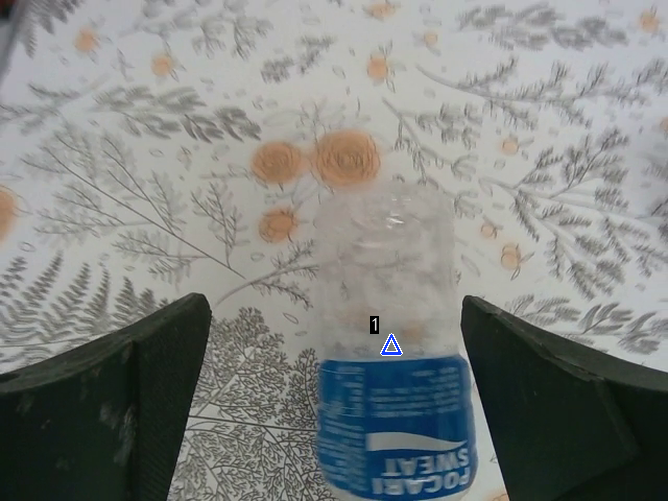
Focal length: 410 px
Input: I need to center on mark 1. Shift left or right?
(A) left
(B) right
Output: (B) right
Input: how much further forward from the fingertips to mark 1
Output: 0.7 in
